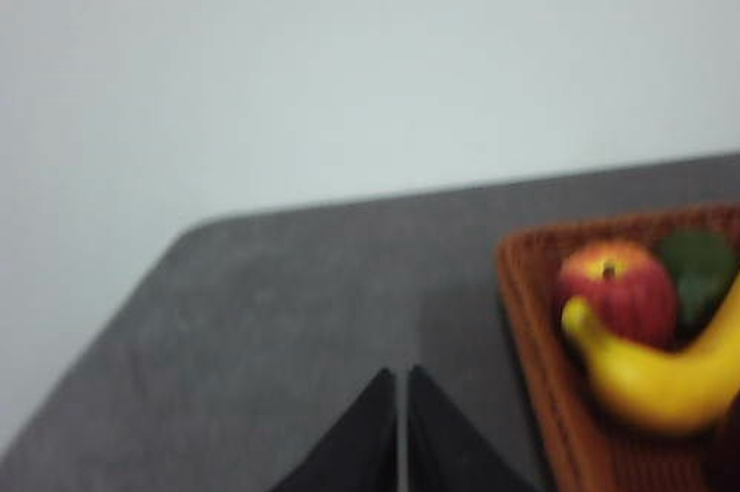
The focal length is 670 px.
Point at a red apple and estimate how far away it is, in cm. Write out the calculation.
Location: (623, 280)
Edge pixels: (559, 270), (677, 303)
Apparent size = sqrt((677 - 559)^2 + (303 - 270)^2) = 123 px
True size: about 6.6 cm
Depth = focal length * true size / apparent size = 670 * 6.6 / 123 = 36.0 cm
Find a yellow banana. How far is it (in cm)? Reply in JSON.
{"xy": [660, 391], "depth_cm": 31.4}
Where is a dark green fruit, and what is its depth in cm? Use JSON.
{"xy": [699, 258], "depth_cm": 41.2}
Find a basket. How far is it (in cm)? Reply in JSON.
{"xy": [633, 491], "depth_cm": 31.9}
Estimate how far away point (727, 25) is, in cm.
68.7
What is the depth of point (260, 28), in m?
0.668
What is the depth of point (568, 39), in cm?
68.4
